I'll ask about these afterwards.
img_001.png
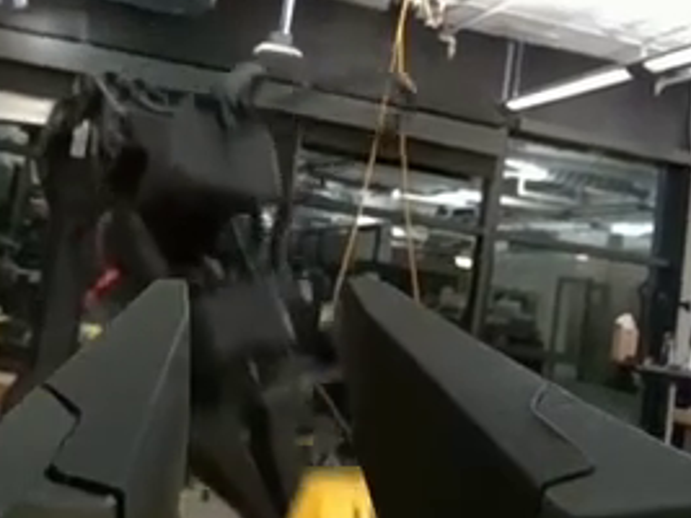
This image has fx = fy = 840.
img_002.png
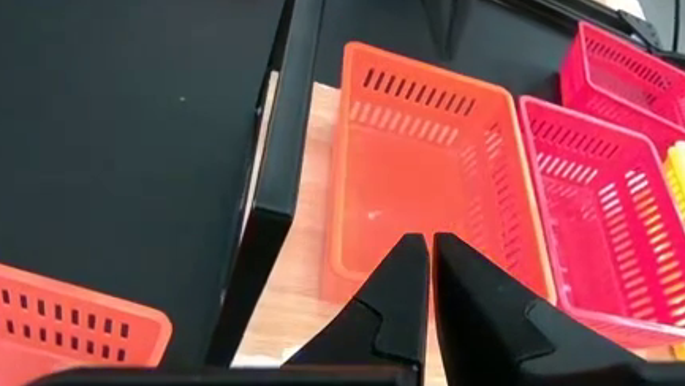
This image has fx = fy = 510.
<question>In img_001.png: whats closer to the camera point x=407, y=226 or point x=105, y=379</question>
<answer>Point x=105, y=379 is closer to the camera.</answer>
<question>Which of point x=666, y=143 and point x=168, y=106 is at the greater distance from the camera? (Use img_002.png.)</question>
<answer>Point x=666, y=143, it's more distant.</answer>
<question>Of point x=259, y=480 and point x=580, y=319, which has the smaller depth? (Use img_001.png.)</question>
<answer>Point x=259, y=480 is closer.</answer>
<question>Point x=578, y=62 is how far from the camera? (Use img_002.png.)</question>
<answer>0.51 m.</answer>
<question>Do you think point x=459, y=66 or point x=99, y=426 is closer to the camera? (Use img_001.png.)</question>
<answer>Should be point x=99, y=426.</answer>
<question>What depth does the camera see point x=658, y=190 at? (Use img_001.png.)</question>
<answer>It's roughly 5.73 m from the lens.</answer>
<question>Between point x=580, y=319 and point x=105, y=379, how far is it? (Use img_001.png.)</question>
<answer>5.64 m</answer>
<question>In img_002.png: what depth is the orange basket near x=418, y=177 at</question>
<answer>Close to 0.34 m.</answer>
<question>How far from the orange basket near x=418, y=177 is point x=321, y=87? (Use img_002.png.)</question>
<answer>I'd say 0.09 m.</answer>
